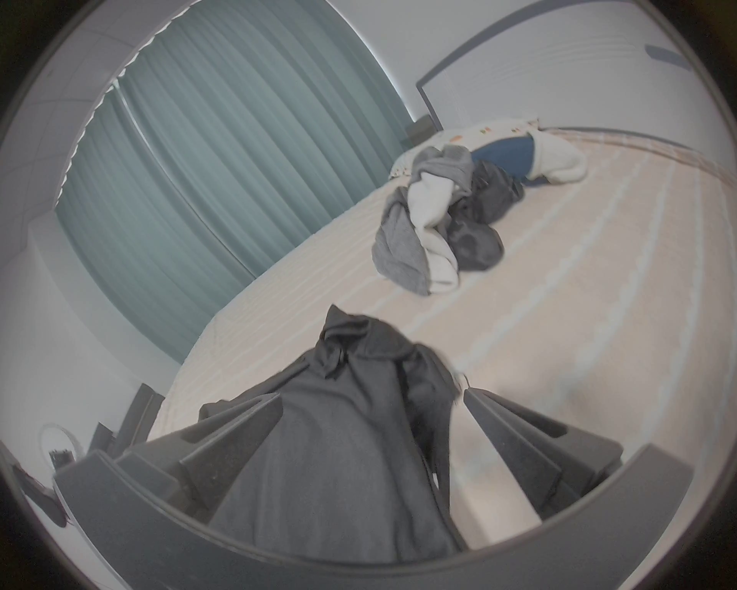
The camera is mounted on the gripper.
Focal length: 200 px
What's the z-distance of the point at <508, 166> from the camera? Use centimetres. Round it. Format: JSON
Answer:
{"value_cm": 28}
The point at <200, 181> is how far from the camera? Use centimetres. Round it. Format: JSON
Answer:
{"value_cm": 106}
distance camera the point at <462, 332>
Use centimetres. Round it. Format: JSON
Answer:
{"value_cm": 19}
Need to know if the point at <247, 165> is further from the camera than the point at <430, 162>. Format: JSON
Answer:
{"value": true}
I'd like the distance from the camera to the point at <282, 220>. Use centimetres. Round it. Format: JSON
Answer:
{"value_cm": 136}
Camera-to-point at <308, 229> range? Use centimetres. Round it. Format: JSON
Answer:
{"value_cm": 143}
